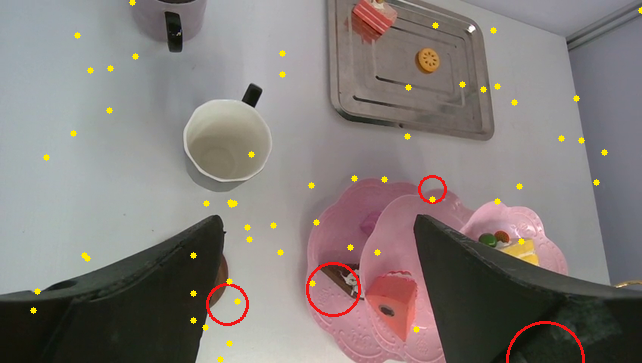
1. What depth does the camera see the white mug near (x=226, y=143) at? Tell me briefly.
The white mug near (x=226, y=143) sits about 39.9 centimetres away.
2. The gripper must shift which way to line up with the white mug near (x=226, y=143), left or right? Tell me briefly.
My answer: left.
